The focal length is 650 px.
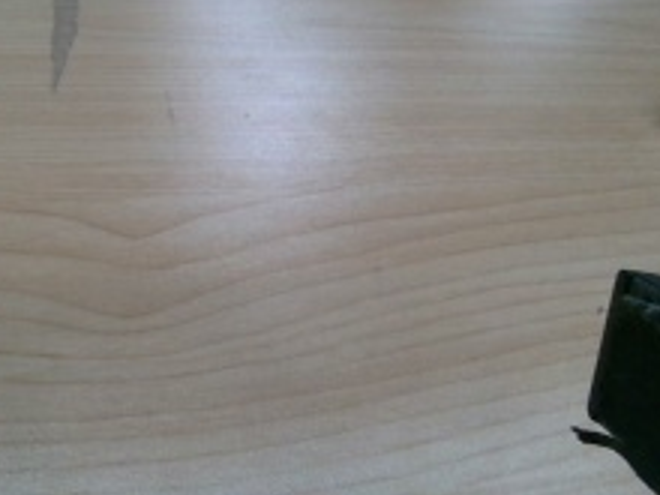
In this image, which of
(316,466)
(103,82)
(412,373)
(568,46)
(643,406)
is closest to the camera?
(643,406)

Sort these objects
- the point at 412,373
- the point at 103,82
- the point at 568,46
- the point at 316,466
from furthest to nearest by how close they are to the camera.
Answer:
1. the point at 568,46
2. the point at 103,82
3. the point at 412,373
4. the point at 316,466

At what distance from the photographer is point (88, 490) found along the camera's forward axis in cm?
10.8

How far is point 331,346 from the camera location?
143 millimetres

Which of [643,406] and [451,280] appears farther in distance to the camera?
[451,280]

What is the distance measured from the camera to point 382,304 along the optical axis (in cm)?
15.5

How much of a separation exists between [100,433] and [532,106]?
0.177 m

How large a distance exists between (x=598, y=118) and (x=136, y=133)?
0.150 meters

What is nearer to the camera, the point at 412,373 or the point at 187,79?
the point at 412,373

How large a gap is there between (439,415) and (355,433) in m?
0.019

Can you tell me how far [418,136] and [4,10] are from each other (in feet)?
0.486

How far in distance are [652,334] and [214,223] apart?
102 millimetres

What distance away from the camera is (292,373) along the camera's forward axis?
0.445ft

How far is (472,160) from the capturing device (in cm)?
20.3

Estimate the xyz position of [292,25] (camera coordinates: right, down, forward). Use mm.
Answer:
(-15, -81, 243)

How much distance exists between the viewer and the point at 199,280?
0.486 feet

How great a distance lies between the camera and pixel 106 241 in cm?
15.0

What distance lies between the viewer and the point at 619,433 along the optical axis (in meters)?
0.093

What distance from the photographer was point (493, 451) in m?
0.134

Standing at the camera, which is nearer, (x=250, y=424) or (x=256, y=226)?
(x=250, y=424)

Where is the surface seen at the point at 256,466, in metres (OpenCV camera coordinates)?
(-0.014, 0.041, 0.119)

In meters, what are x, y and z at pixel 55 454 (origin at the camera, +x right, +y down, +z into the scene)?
(-0.050, 0.038, 0.111)

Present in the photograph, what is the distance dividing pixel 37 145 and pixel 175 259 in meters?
0.057
